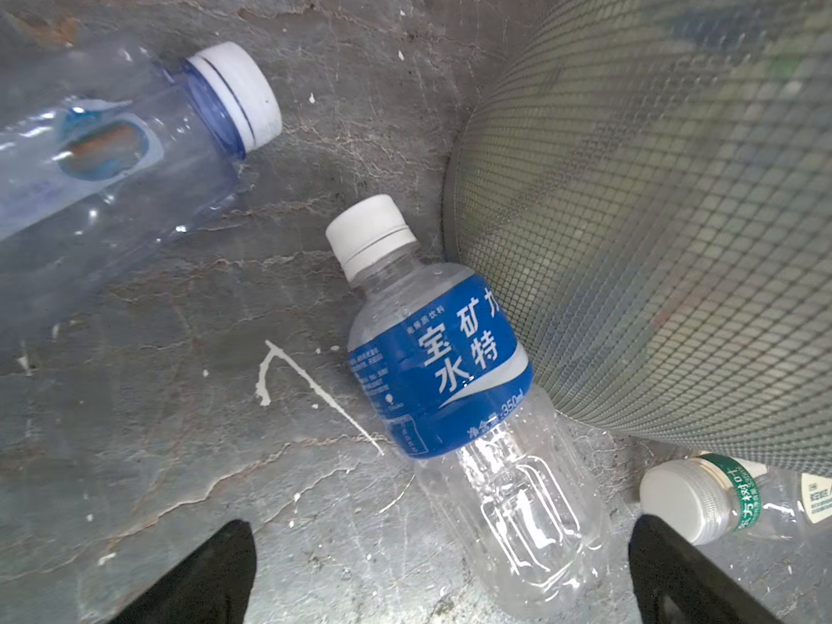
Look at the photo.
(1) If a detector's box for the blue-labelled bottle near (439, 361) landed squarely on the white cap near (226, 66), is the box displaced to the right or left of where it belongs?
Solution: left
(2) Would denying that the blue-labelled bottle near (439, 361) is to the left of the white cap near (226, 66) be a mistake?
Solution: no
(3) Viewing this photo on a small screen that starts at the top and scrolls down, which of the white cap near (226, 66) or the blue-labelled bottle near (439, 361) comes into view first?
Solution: the white cap
